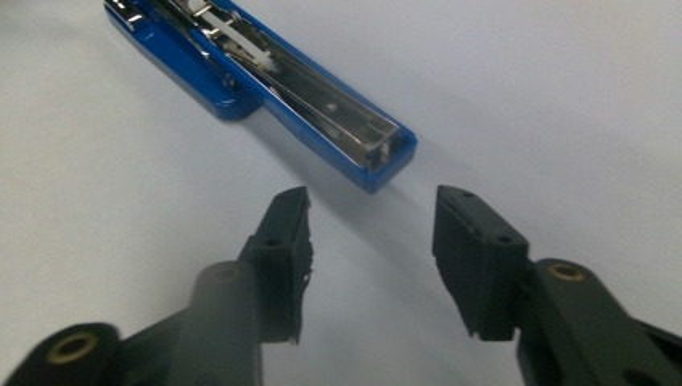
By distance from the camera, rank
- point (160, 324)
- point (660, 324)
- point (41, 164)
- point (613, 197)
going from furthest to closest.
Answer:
point (41, 164)
point (613, 197)
point (660, 324)
point (160, 324)

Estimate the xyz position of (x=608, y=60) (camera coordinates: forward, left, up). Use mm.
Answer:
(169, -131, 65)

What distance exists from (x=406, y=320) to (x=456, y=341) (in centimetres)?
1.8

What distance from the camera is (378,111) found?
11.8 centimetres

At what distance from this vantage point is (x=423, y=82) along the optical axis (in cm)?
17.0

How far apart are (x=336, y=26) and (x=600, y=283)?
17.6cm

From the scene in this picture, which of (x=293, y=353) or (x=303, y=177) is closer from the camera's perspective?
(x=293, y=353)

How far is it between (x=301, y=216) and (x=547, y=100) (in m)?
0.138

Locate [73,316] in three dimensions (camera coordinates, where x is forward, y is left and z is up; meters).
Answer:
(0.130, 0.100, -0.046)

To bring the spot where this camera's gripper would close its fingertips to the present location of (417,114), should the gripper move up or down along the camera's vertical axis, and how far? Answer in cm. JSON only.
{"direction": "up", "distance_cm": 4.5}

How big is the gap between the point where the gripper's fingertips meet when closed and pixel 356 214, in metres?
0.029

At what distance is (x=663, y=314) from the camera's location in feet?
0.384

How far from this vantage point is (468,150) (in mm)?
151

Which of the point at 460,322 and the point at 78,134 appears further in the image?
the point at 78,134

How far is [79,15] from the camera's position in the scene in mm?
215

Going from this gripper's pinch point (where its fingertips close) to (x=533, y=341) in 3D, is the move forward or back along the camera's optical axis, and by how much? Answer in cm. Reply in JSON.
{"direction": "back", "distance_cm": 4.6}

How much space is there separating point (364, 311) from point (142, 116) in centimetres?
14.2

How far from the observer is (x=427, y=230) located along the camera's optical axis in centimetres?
13.6

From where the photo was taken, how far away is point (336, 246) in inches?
5.32

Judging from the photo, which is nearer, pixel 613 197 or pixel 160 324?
pixel 160 324

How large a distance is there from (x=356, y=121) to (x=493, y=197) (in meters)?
0.066

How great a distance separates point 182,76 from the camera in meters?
0.171

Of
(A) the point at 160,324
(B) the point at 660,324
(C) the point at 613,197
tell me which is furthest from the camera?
(C) the point at 613,197

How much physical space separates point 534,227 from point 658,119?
81 mm

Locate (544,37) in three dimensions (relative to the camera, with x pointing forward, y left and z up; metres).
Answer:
(0.179, -0.106, 0.081)

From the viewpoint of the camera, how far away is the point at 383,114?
118 mm

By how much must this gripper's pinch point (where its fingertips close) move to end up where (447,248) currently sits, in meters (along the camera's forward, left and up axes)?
(-0.022, -0.019, -0.006)
